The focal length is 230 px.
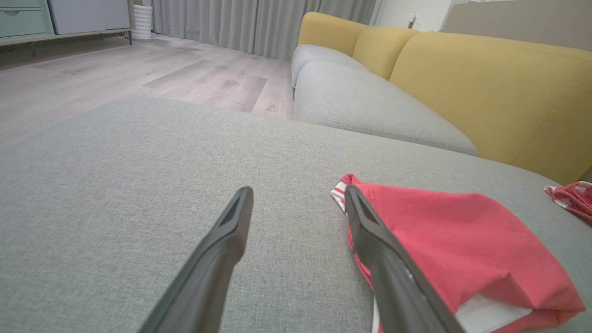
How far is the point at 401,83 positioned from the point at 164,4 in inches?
138.42

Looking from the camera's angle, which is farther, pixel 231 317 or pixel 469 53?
pixel 469 53

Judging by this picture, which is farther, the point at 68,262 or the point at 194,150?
the point at 194,150

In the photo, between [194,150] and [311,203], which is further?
[194,150]

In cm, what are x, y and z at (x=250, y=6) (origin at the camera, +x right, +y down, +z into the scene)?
(-63.3, -220.7, 324.2)

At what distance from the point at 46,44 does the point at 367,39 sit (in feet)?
9.14

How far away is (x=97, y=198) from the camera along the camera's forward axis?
213 millimetres

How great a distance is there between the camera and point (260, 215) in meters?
0.23

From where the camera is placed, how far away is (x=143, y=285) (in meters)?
0.16

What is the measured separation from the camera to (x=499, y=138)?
71.5cm

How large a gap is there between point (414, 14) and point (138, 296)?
2.67 metres

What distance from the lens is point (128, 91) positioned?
1397 mm

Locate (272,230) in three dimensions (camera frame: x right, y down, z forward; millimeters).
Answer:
(-23, 60, 220)

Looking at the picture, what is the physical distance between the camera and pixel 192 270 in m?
0.06

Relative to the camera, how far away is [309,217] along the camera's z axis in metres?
0.24

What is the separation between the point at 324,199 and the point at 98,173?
0.24m

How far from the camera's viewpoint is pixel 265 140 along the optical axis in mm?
360

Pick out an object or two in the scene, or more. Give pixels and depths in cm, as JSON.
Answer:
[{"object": "garment", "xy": [450, 241], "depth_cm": 21.1}]
